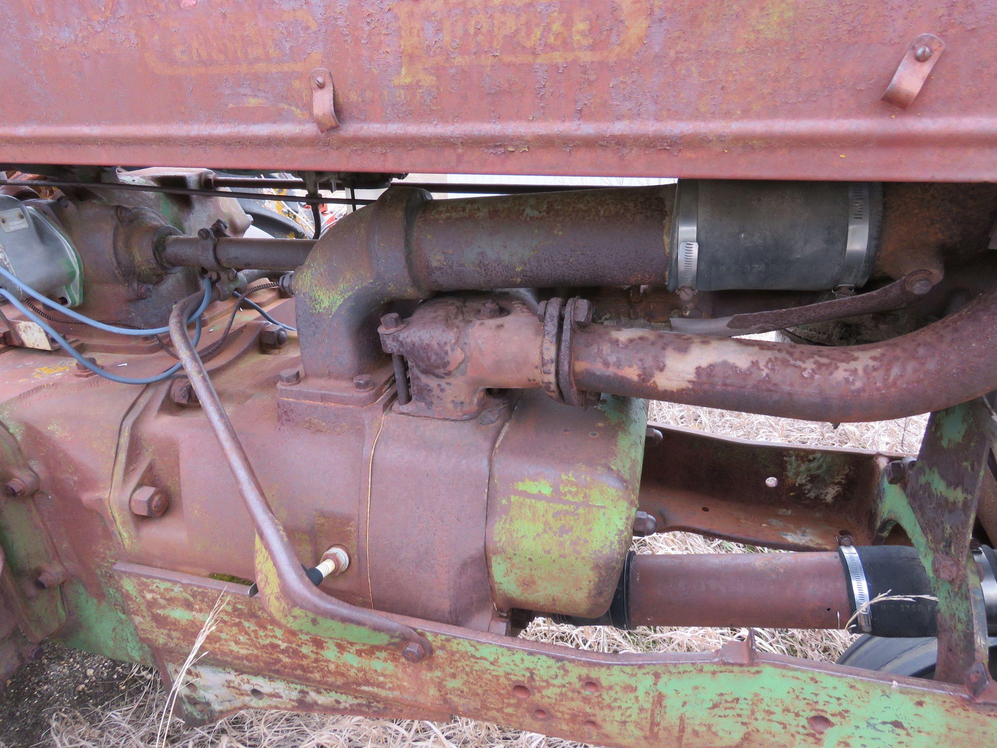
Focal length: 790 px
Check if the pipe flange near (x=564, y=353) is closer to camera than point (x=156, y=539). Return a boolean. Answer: True
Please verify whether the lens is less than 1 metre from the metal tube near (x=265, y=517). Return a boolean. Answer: True
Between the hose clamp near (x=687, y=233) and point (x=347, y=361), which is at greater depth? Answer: point (x=347, y=361)
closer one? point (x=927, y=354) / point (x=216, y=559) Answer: point (x=927, y=354)
